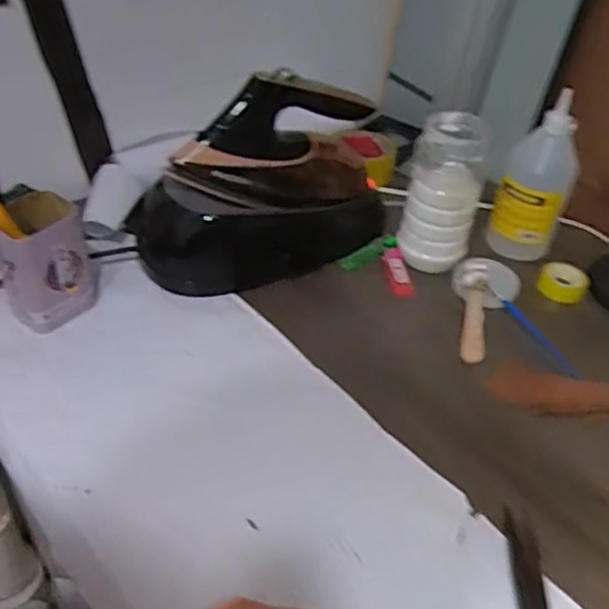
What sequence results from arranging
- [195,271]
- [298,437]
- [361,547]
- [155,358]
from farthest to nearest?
[195,271]
[155,358]
[298,437]
[361,547]

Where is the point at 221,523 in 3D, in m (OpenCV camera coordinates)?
(-0.064, 0.169, 0.501)

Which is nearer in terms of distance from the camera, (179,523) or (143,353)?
(179,523)

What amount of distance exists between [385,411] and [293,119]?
32.5 cm

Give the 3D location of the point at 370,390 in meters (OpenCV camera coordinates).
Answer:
(0.063, 0.082, 0.620)

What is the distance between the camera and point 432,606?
458 mm

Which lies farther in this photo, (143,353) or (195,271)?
(195,271)

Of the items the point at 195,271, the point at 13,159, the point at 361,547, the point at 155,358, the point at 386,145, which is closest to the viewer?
the point at 361,547

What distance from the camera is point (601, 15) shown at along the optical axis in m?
0.749

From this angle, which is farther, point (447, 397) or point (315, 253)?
point (315, 253)

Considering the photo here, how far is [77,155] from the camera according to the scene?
3.029 feet

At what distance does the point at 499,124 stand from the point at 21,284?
61.3cm

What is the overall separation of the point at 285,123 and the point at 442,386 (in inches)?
12.60

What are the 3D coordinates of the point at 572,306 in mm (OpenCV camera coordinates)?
(298, 2, 723)

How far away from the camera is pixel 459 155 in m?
0.657

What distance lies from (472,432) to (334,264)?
25.6 cm

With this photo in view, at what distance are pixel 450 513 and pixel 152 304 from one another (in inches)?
14.14

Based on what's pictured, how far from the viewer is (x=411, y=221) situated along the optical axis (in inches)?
28.44

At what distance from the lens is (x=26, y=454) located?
1.775ft

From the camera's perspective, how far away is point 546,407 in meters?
0.608

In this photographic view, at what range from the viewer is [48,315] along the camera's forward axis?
24.92 inches

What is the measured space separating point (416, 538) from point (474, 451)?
4.37 inches

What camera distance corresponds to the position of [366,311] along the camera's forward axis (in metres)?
0.694
